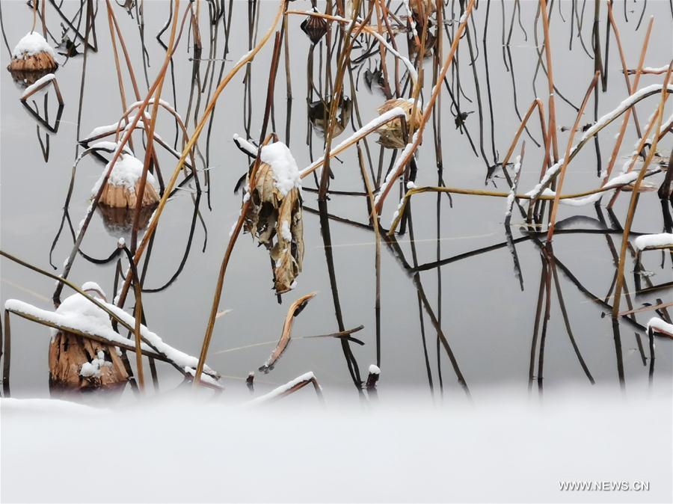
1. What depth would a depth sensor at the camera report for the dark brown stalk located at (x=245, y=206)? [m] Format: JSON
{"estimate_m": 1.6}
